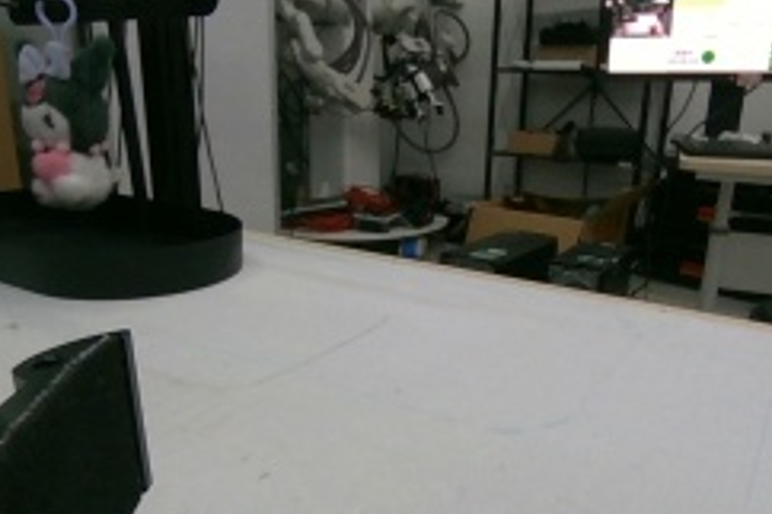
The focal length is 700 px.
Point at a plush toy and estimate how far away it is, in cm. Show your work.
Location: (62, 81)
Edge pixels: (66, 49), (66, 205)
Span in pixels = 205 − 49 = 156 px
Physical span ≈ 11.5 cm
Distance from the camera = focal length × physical span / span in pixels = 700 × 11.5 / 156 = 51.6 cm
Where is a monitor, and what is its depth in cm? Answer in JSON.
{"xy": [719, 11], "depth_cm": 150.7}
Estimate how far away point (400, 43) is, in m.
3.003
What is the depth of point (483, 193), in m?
3.348
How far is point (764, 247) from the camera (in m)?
1.646
